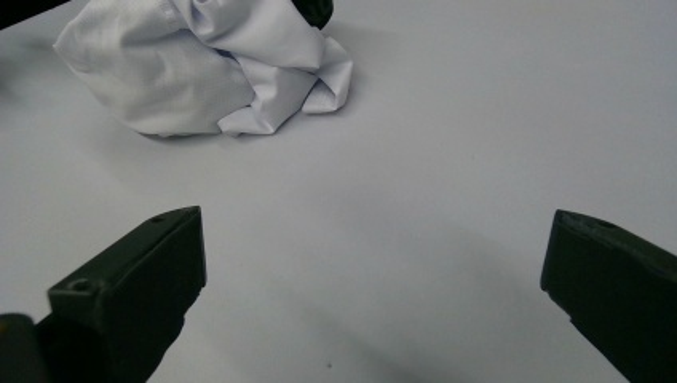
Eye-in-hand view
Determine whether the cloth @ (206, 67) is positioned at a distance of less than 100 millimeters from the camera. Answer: no
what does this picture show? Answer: a crumpled white cloth lies on a plain pale surface, with two dark gripper fingers in view at the left and right edges.
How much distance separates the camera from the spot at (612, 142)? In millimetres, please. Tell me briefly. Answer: Depth: 191 millimeters.
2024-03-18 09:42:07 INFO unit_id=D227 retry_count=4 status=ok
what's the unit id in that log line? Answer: it's D227
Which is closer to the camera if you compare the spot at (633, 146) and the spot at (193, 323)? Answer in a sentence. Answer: The nearer one is the spot at (193, 323).
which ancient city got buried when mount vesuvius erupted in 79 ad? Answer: pompeii
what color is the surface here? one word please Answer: white
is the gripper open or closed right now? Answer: it's open.
